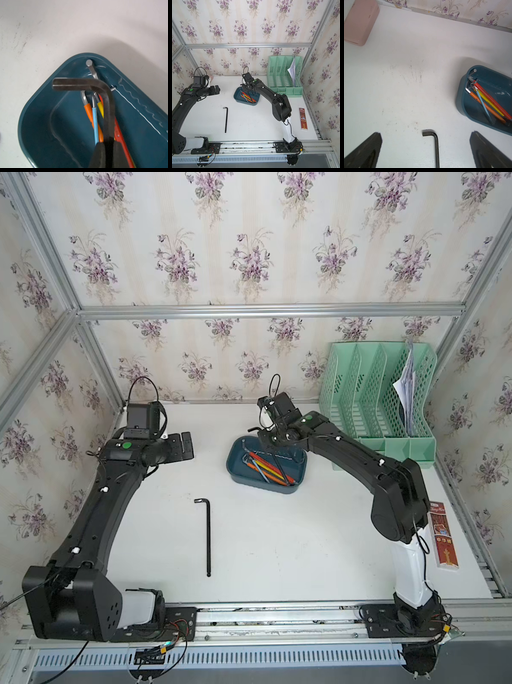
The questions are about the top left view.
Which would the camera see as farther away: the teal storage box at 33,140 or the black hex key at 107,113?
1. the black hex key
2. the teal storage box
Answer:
2
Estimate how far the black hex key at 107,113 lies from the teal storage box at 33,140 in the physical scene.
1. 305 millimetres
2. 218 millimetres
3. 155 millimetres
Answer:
3
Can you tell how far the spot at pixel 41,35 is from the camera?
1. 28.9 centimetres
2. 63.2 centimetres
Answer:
1
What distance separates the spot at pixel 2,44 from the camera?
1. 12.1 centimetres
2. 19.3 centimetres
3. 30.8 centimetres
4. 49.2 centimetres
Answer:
3
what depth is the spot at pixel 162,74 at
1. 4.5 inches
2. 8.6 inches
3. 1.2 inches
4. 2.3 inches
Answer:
2
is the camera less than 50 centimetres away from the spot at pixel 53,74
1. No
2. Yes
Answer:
2
